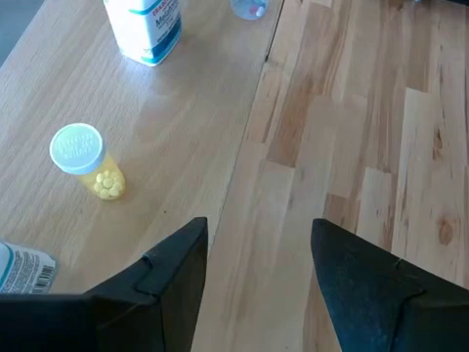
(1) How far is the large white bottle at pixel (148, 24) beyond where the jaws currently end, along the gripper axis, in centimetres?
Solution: Approximately 14.0 centimetres.
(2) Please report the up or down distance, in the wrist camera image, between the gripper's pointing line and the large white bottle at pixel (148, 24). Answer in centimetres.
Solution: Up 8.1 centimetres.
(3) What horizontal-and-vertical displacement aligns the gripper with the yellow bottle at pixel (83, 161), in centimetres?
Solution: Left 8.8 centimetres, up 0.9 centimetres.
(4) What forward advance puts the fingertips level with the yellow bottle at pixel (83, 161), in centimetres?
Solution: Approximately 5.7 centimetres.
